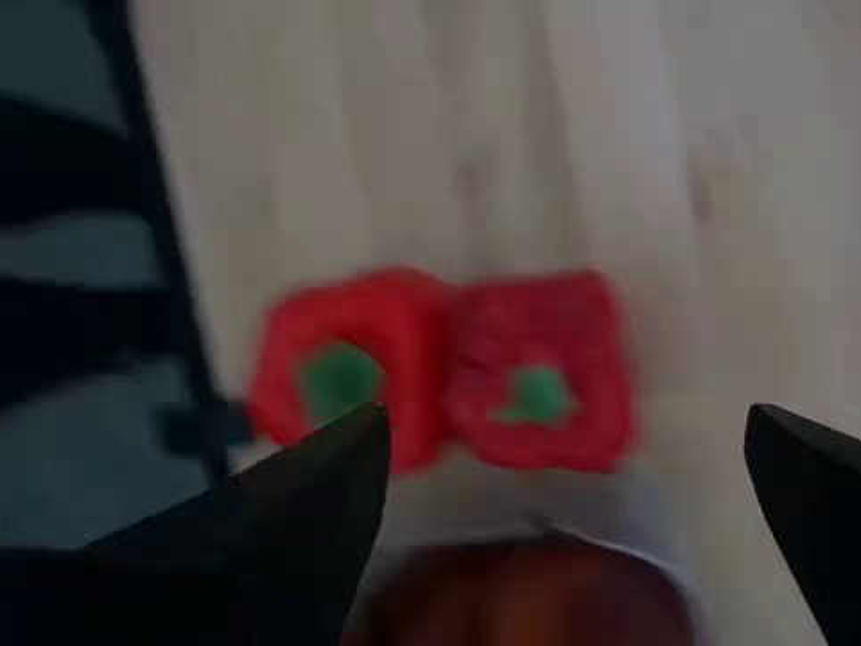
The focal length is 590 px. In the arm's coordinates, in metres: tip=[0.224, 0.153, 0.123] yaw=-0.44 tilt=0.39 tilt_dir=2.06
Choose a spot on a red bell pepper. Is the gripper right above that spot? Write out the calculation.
Red bell pepper: at (540, 379)
Spot straight below the gripper: (627, 361)
Offset right in the picture ≈ -0.025 m
Offset up in the picture ≈ -0.006 m
Picture right, in the arm's axes = (cos(yaw), sin(yaw)) = (cos(-0.44), sin(-0.44)) = (0.905, -0.426)
Picture up, in the arm's axes = (-sin(yaw), cos(yaw)) = (0.426, 0.905)
Move = offset right × picture right + offset up × picture up = -0.025 × (0.905, -0.426) + (-0.006) × (0.426, 0.905) = (-0.025, 0.005) m
New position = tip + move = (0.224, 0.153) + (-0.025, 0.005) = (0.199, 0.158) m
Distance to move = √((-0.025)² + 0.005²) = 0.025 m
Lined up (within 0.02 m)? 0.025 ≥ 0.02, so no
